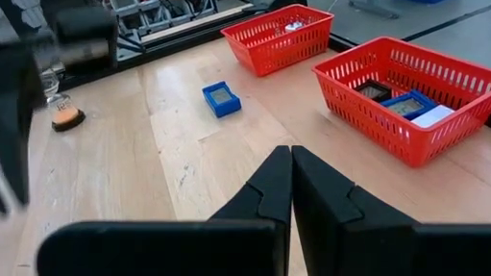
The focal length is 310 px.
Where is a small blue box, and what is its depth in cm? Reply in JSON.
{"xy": [222, 99], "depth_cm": 41.8}
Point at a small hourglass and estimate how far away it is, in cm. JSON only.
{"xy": [66, 113], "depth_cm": 45.5}
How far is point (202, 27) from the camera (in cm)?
68.0
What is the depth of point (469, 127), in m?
0.279
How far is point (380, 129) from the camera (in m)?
0.286
